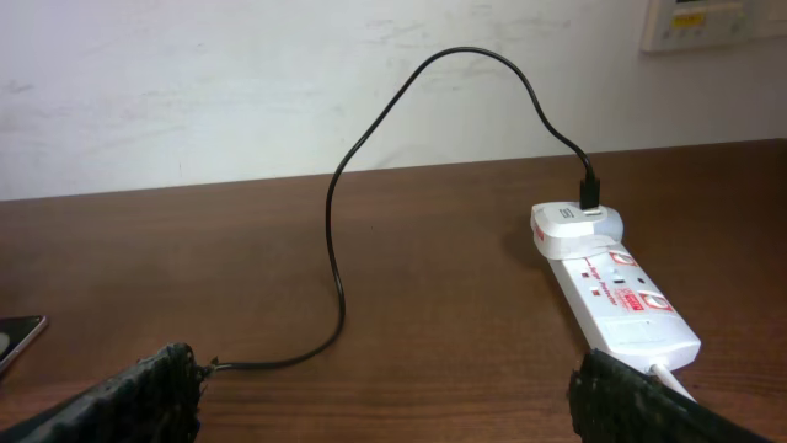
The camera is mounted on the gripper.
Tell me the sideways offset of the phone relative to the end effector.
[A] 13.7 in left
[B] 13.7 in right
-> [A] 13.7 in left
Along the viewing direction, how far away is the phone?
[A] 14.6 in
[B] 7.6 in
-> [A] 14.6 in
